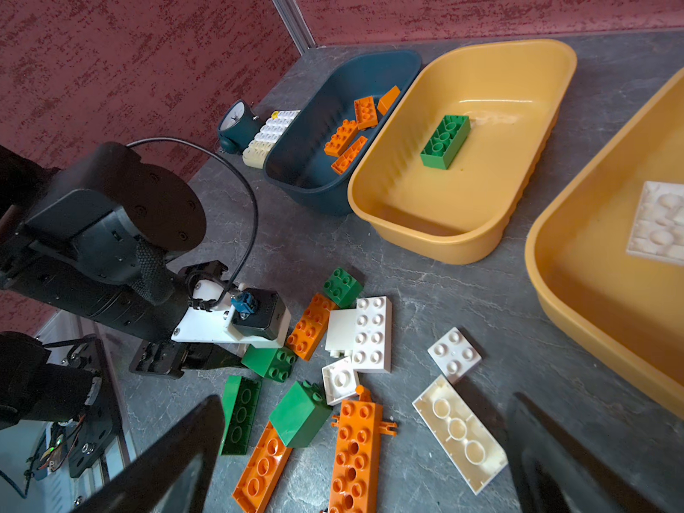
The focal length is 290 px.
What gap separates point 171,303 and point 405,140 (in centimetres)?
30.1

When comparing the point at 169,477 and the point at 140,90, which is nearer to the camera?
the point at 169,477

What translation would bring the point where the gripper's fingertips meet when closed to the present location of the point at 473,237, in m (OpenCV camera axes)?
(0.097, -0.063, 0.122)

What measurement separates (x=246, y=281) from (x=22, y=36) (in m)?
0.521

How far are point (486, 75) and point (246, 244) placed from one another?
1.287 feet

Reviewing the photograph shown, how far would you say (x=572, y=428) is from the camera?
19.0 cm

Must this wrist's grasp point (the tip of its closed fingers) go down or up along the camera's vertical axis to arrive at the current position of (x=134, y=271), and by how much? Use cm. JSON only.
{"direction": "up", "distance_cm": 4.0}

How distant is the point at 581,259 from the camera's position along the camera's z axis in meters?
0.229

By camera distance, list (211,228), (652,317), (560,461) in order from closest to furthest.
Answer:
1. (560,461)
2. (652,317)
3. (211,228)

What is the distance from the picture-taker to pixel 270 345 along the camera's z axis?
24.7 centimetres

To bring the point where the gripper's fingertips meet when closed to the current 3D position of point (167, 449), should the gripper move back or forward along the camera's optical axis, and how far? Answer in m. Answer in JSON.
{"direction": "back", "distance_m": 0.024}

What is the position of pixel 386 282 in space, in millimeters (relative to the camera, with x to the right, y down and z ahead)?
(49, 26, 310)

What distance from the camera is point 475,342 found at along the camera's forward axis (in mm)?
242

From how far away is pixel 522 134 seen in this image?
1.026ft

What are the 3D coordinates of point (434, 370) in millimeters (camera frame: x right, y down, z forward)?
(82, 92, 248)

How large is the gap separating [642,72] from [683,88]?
11.3 centimetres

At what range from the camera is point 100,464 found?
376 millimetres

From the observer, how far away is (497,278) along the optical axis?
0.846ft

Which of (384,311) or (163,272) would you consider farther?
(384,311)

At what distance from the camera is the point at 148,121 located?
623mm

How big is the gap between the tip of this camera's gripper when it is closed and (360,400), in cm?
16.9

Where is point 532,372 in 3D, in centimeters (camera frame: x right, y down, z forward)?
(14.7, 8.4, 21.4)

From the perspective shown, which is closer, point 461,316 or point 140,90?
point 461,316

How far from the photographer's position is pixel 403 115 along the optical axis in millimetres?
342

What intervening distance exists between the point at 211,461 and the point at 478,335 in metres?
0.219

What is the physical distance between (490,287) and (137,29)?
2.438 feet

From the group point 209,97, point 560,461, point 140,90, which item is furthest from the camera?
point 209,97
